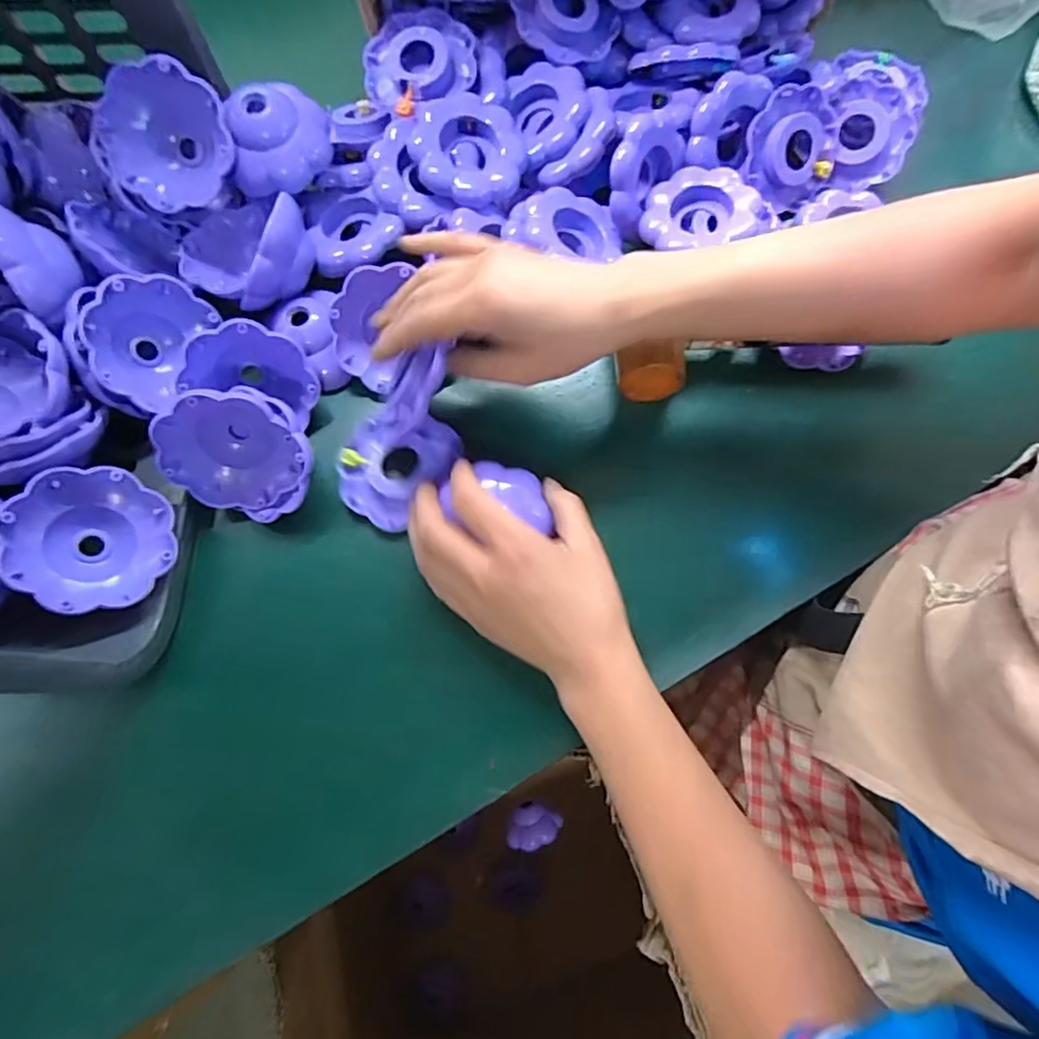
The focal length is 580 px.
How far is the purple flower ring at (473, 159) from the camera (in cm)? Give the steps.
Edges: (407, 152), (524, 152)
Real span ≈ 8.7 cm
Span in pixels = 524 - 407 = 117 px
Distance from the camera = focal length · real span / span in pixels = 580 · 8.7 / 117 = 43.1 cm
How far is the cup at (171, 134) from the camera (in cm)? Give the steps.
Edges: (163, 54), (163, 215)
Real span ≈ 11.0 cm
Span in pixels = 215 - 54 = 161 px
Distance from the camera = focal length · real span / span in pixels = 580 · 11.0 / 161 = 39.6 cm
